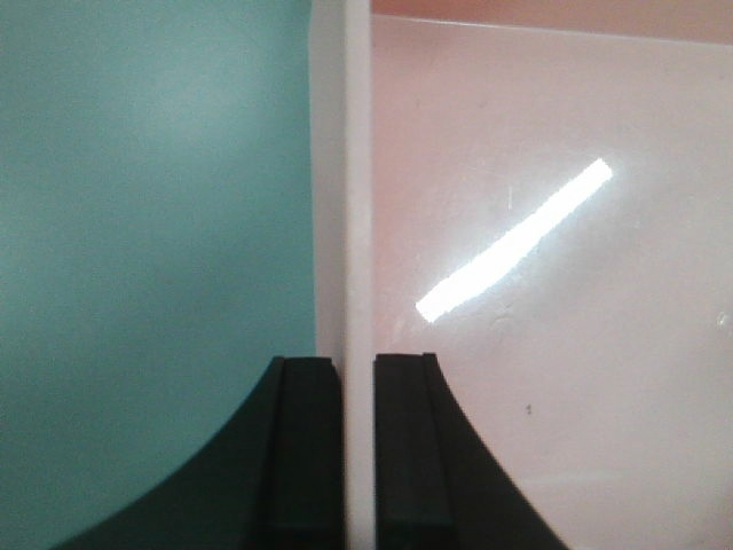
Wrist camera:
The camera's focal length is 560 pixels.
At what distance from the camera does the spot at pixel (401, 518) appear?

~65 millimeters

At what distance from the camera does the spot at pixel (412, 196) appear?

~190 millimeters

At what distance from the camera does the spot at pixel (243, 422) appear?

~87 millimeters

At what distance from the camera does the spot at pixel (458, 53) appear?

~197 millimeters

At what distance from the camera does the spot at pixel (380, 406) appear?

~88 millimeters

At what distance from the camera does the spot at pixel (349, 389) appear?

~95 millimeters

